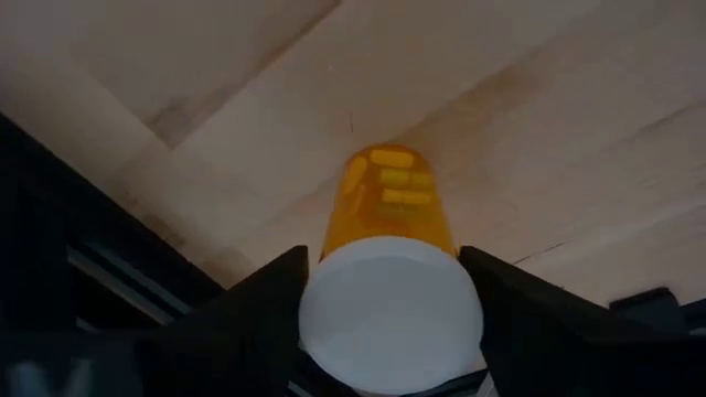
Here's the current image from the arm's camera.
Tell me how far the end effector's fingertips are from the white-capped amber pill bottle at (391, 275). 3.0 cm.
